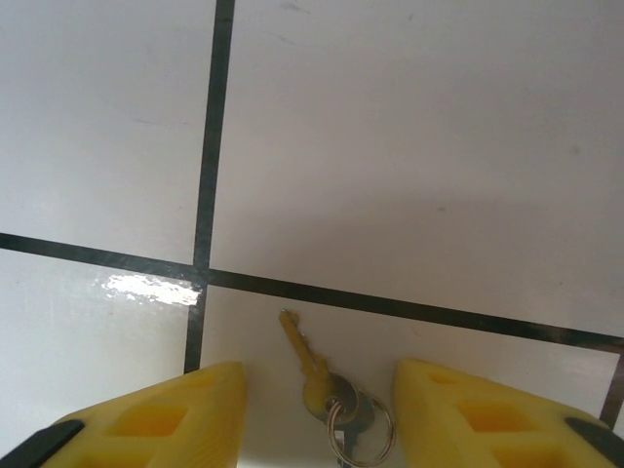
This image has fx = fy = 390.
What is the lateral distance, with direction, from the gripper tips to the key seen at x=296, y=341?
Left by 0.6 centimetres.
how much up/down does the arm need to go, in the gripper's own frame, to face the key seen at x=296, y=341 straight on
Up by 1.0 centimetres.
